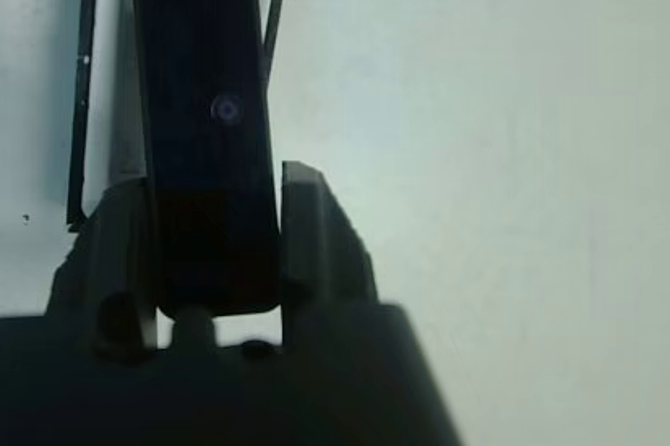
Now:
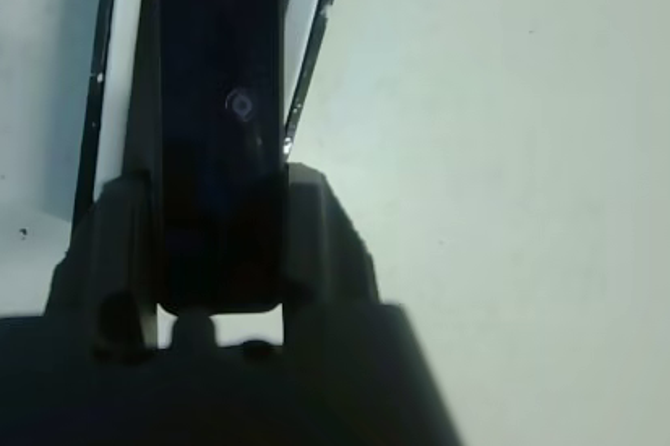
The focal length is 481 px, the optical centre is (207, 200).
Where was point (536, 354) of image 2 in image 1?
[544, 325]
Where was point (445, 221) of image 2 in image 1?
[431, 191]
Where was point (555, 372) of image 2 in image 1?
[568, 344]
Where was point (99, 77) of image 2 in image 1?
[86, 60]
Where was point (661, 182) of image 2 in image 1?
[644, 142]
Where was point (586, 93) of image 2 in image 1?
[552, 58]
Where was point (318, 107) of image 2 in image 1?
[293, 87]
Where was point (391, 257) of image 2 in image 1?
[382, 229]
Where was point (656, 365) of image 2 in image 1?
out of view
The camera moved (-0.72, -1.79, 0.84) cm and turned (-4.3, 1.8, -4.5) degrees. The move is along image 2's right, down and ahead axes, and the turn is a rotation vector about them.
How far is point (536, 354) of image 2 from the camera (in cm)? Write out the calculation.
In image 1: (544, 325)
Lens distortion: small
With the camera's turn undone = (544, 325) rotated by (4.3, -1.8, 4.5) degrees = (507, 309)
Disparity in y = 309 − 354 = -45 px
Pixels from centre = 309 − 200 = 109 px
Depth = (focal length × move down − pixels from centre × move ahead) ÷ disparity = (481 × (-1.79) − 109 × 0.84) ÷ (-45) = (-860.99 − 91.56) ÷ (-45) = -952.55 ÷ (-45) = 21.2 cm
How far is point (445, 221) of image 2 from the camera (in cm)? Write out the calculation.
In image 1: (431, 191)
Lens distortion: small
With the camera's turn undone = (431, 191) rotated by (4.3, -1.8, 4.5) degrees = (415, 172)
Disparity in y = 172 − 221 = -49 px
Pixels from centre = 172 − 200 = -28 px
Depth = (focal length × move down − pixels from centre × move ahead) ÷ disparity = (481 × (-1.79) − (-28) × 0.84) ÷ (-49) = (-860.99 − (-23.52)) ÷ (-49) = -837.47 ÷ (-49) = 17.1 cm
